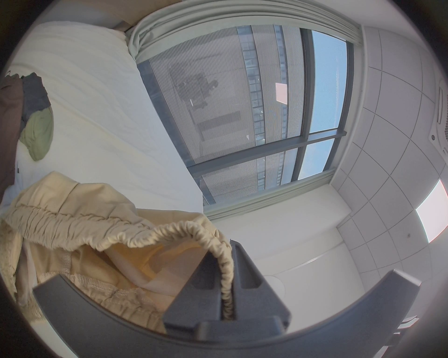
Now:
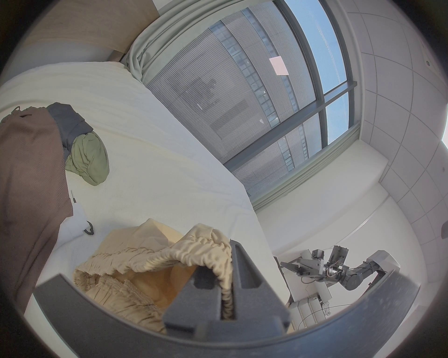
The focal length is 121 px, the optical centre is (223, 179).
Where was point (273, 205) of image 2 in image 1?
[234, 219]
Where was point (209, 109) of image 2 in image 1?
[199, 107]
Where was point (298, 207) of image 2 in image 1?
[256, 229]
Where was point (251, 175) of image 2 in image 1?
[220, 184]
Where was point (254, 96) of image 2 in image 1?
[250, 112]
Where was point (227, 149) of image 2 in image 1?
[204, 151]
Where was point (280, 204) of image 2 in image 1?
[240, 220]
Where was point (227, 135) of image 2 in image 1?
[209, 138]
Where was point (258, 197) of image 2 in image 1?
[219, 207]
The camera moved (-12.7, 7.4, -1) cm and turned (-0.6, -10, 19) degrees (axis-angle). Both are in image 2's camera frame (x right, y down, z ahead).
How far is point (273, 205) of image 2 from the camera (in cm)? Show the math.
In image 1: (234, 219)
Lens distortion: small
Corrected for the turn = (234, 219) rotated by (0.6, 10, -19) degrees = (268, 210)
Shift in x = 268 − 273 = -5 px, too small to triangulate
Depth by eye ≈ 209.3 cm
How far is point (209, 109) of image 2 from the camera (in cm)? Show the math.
In image 1: (199, 107)
Lens distortion: too large to triangulate
Depth by eye ≈ 113.6 cm
